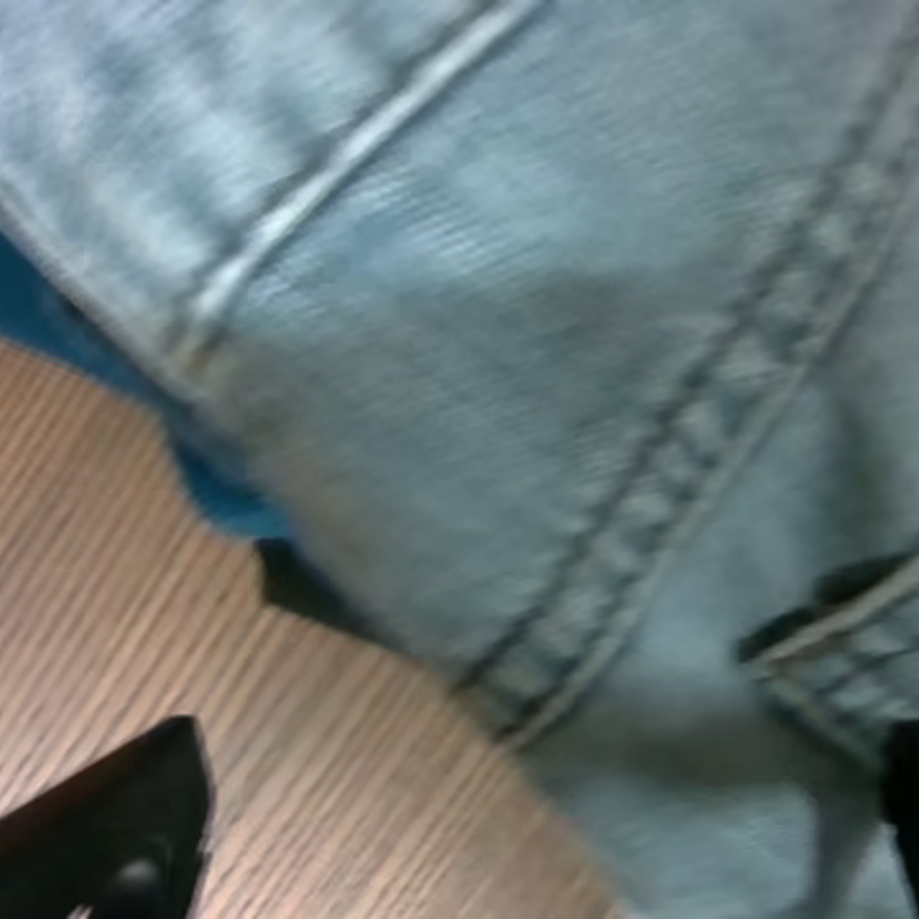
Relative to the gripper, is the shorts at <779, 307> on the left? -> No
